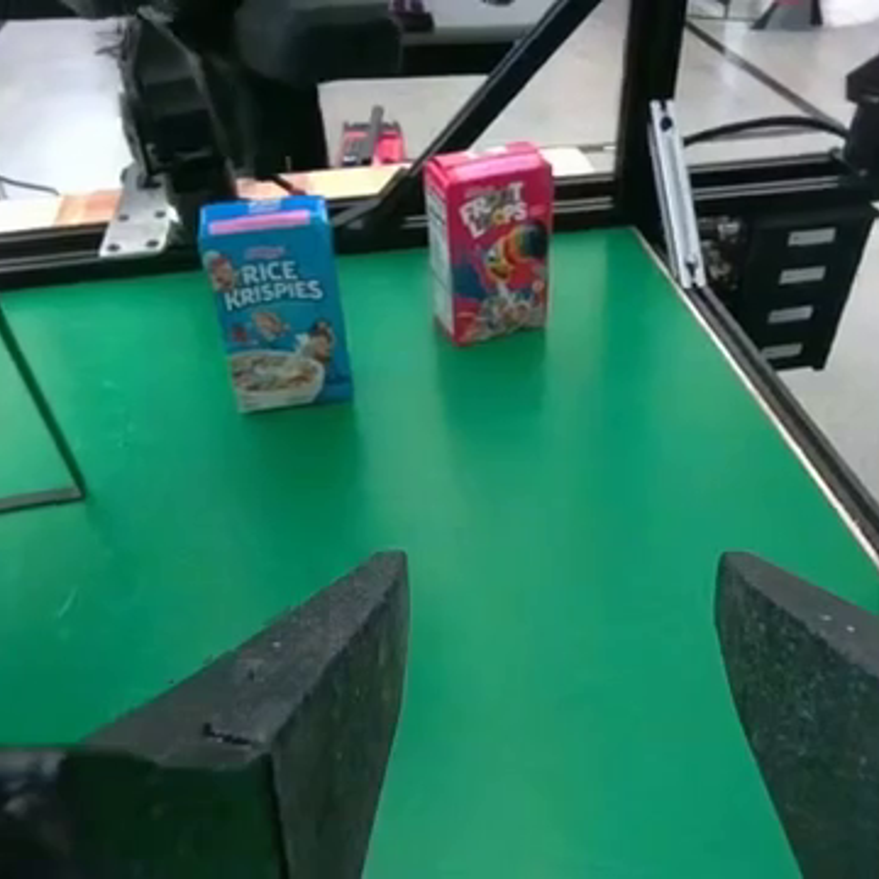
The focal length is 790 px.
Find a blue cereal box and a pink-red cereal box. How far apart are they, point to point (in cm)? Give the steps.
Blue cereal box: pixel (267, 242), depth ≈ 43.3 cm
Pink-red cereal box: pixel (489, 186), depth ≈ 48.9 cm
Offset across the image ≈ 13.1 cm
Depth offset = 48.9 - 43.3 = 5.6 cm
Total distance = √(offset across the image² + depth offset²) = √(13.1² + 5.6²) = 14.2 cm
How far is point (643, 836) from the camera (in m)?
0.309
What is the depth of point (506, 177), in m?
0.489
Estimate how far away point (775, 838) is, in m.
0.308
